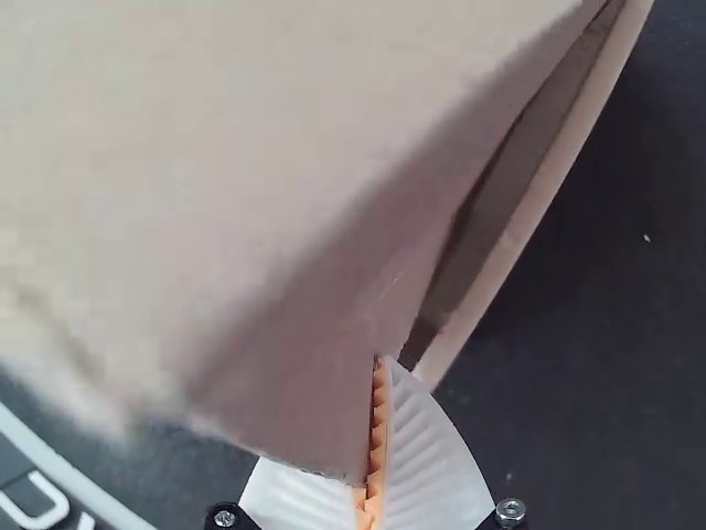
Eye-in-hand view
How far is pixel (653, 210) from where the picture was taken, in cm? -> ~18.7 cm.
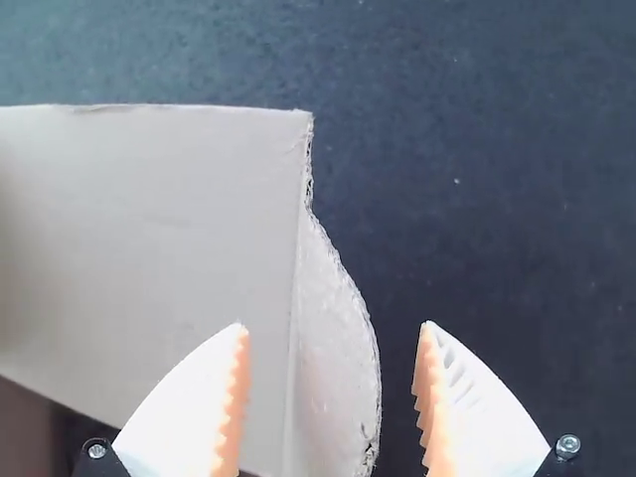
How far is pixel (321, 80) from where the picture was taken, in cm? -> ~30.3 cm.
